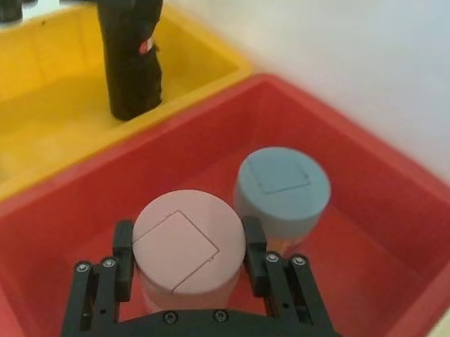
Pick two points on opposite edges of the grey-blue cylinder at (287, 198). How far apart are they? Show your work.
Real size: about 5.0 cm
Edges: (246, 158), (314, 224)
Apparent size = sqrt((314 - 246)^2 + (224 - 158)^2) = 95 px
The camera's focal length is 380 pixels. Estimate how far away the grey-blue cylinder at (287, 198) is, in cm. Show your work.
Distance from the camera = focal length * real size / apparent size = 380 * 5.0 / 95 = 20.0 cm
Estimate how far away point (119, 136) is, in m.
0.243
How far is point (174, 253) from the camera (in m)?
0.169
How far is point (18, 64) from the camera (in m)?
0.353
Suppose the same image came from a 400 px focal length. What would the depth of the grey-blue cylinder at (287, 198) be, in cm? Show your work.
Distance from the camera = focal length * real size / apparent size = 400 * 5.0 / 95 = 21.1 cm
